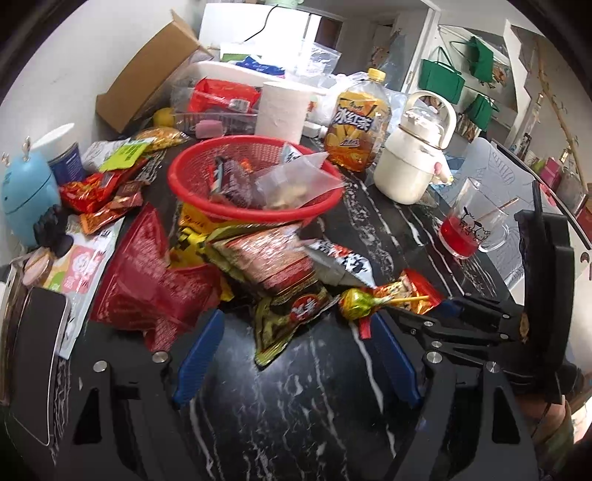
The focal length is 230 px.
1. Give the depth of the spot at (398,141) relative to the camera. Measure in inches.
~11.5 inches
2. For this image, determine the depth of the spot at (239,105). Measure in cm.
~38.2 centimeters
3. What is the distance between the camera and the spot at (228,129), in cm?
~39.8 centimeters
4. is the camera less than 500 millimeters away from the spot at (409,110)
yes
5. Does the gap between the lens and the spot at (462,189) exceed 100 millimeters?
yes
